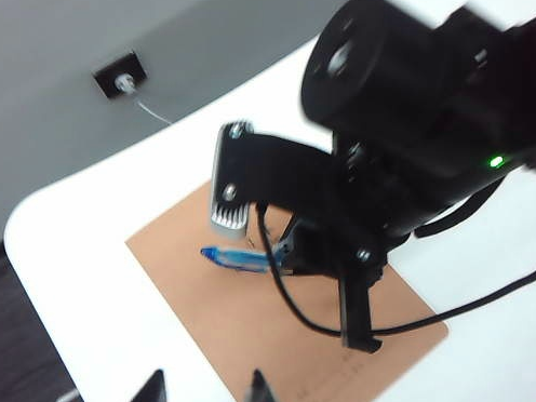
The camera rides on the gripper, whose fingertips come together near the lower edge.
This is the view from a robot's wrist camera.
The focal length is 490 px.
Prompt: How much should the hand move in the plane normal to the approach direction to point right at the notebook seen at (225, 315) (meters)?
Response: left 0.020 meters and down 0.233 meters

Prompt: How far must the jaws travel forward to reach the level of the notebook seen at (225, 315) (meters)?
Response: 0.270 meters

